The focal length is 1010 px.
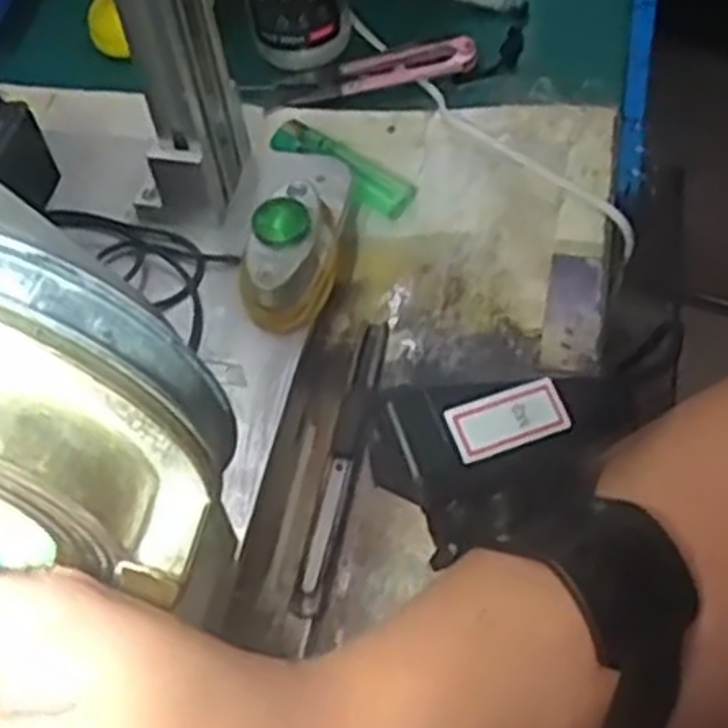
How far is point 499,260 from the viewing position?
1.408 ft

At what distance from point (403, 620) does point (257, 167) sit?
0.25 m

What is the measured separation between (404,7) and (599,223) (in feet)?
0.56

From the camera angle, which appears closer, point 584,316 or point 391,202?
point 584,316

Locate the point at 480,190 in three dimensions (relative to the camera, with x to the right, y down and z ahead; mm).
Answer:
(52, -77, 448)

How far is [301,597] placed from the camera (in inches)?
14.14

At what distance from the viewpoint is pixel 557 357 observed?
40.4cm

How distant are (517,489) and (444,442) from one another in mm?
23

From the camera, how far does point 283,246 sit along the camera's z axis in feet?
1.28

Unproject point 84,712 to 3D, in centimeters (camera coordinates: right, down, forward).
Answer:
(-5.6, 6.9, 20.5)

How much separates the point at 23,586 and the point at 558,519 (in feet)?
0.45

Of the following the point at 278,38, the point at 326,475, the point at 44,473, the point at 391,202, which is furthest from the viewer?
the point at 278,38

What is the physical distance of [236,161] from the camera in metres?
0.44

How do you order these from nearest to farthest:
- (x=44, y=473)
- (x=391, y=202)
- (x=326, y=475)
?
(x=44, y=473) → (x=326, y=475) → (x=391, y=202)

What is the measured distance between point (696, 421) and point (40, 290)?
0.20 m

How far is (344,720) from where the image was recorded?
0.767 ft

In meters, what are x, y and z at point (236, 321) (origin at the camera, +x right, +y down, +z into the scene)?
(-0.052, -0.017, 0.406)

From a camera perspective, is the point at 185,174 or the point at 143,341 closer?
the point at 143,341

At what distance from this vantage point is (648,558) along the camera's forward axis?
0.28m

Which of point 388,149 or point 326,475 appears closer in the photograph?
point 326,475

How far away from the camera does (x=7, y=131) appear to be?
1.164ft

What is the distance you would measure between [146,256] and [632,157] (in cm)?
22.0

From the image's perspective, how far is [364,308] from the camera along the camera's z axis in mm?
430
